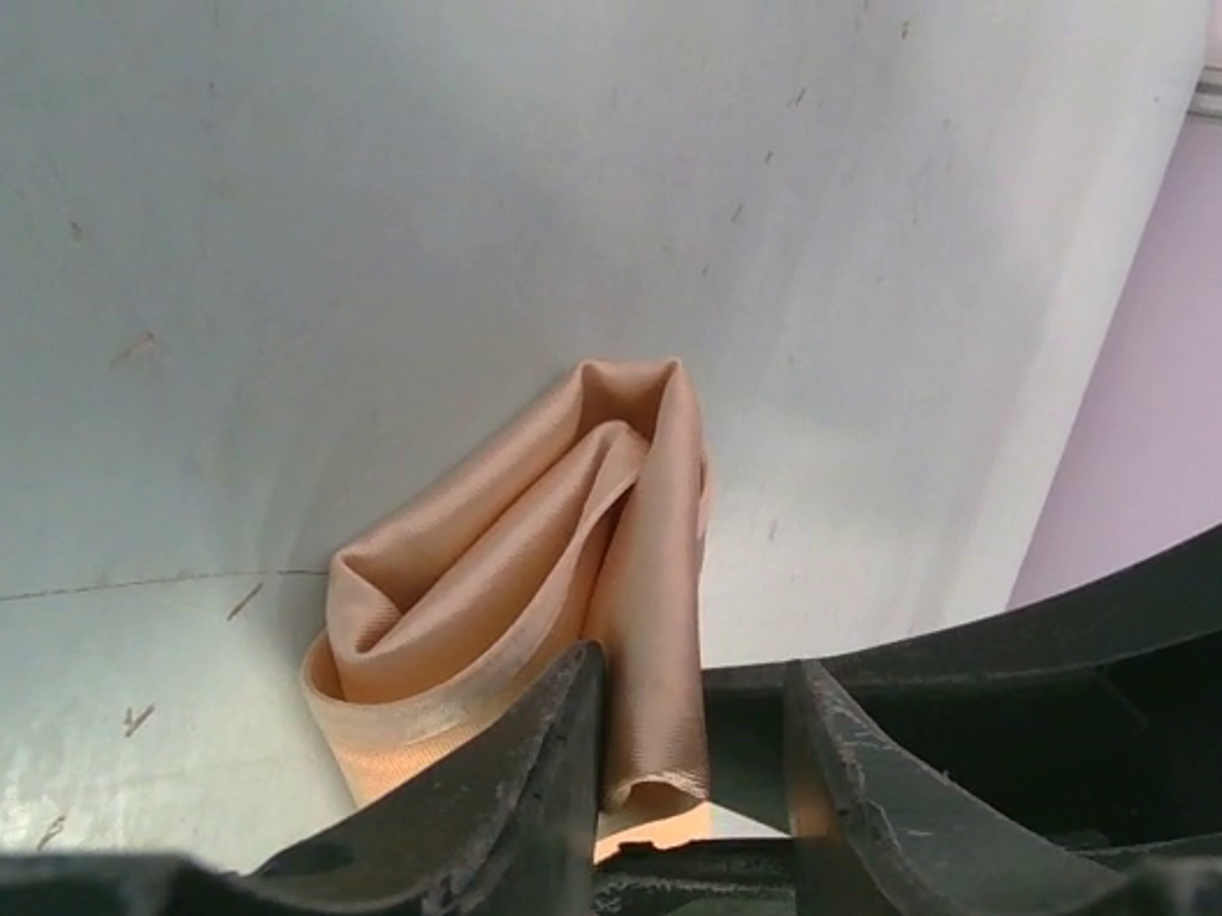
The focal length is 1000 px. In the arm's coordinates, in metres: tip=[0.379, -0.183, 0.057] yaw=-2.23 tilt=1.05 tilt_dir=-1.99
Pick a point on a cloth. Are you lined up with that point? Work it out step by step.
Cloth: pixel (539, 555)
Spot straight below the gripper: (694, 679)
Gap right in the image ≈ -0.002 m
Gap up in the image ≈ 0.015 m
Image right, in the arm's axes = (cos(yaw), sin(yaw)) = (cos(-2.23), sin(-2.23)) = (-0.612, -0.790)
Image up, in the arm's axes = (-sin(yaw), cos(yaw)) = (0.790, -0.612)
Move = gap right × image right + gap up × image up = -0.002 × (-0.612, -0.790) + 0.015 × (0.790, -0.612) = (0.013, -0.008) m
Target = tip + move = (0.379, -0.183) + (0.013, -0.008) = (0.392, -0.191) m
Distance to move = √(0.013² + (-0.008)²) = 0.015 m
Lined up (within 0.02 m)? 0.015 < 0.02, so yes
